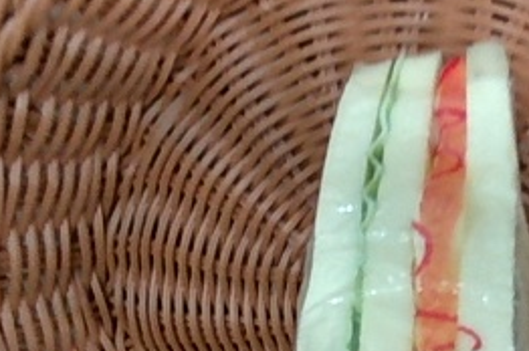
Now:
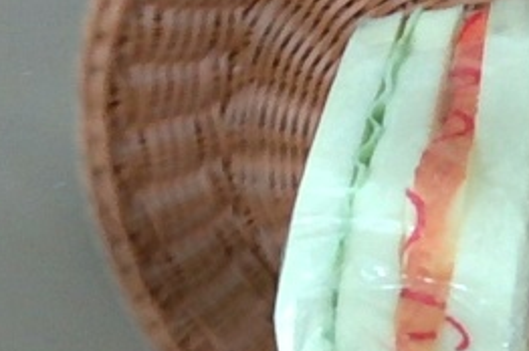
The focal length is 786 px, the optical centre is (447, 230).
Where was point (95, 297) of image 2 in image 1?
out of view
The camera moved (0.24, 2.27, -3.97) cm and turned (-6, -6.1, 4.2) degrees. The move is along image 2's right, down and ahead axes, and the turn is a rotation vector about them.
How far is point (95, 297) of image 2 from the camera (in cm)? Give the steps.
Same point in image 1: out of view, so can't triangulate
Estimated depth: about 37.3 cm
